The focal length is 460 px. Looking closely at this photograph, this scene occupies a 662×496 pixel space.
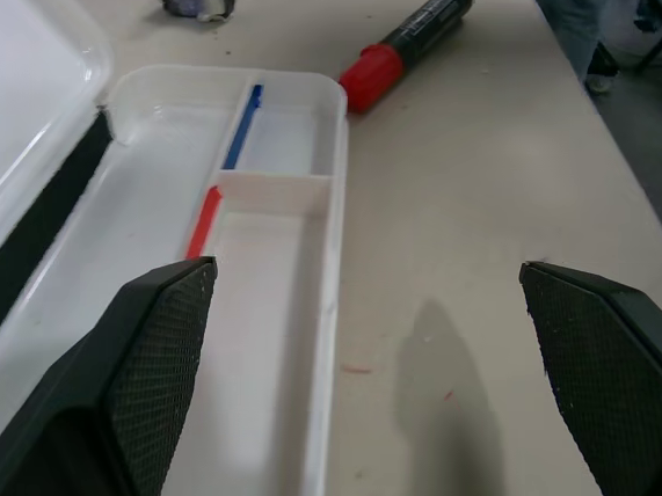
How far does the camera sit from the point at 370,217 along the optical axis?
145 mm

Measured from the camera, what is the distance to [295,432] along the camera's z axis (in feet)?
0.344

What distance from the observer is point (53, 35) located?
0.490 feet

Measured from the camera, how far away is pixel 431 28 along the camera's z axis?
0.213 m

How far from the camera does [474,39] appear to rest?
0.755 ft

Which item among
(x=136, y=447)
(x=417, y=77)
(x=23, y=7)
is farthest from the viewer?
(x=417, y=77)

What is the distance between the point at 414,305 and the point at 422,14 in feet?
0.512

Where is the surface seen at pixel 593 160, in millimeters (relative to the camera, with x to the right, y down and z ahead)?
(99, -33, 170)

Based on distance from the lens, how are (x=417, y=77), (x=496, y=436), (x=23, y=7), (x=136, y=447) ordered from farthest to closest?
(x=417, y=77)
(x=23, y=7)
(x=496, y=436)
(x=136, y=447)

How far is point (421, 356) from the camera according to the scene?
11.7 cm

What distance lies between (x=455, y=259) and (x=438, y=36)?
13.7 centimetres

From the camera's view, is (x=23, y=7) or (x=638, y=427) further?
(x=23, y=7)

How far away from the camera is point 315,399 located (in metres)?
0.104

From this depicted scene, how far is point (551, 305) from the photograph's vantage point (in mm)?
91

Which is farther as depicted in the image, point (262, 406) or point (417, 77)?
point (417, 77)

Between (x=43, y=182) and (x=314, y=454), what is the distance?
0.343 feet

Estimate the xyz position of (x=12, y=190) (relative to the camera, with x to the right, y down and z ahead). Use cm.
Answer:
(-8.6, -1.6, 12.4)

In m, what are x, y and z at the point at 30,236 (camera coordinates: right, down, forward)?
(-0.084, -0.003, 0.128)

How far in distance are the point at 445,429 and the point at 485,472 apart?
12 mm

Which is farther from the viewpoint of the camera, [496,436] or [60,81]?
[60,81]

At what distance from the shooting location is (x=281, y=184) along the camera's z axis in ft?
0.474

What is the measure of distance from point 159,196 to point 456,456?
0.115m

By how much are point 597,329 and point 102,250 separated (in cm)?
12.6
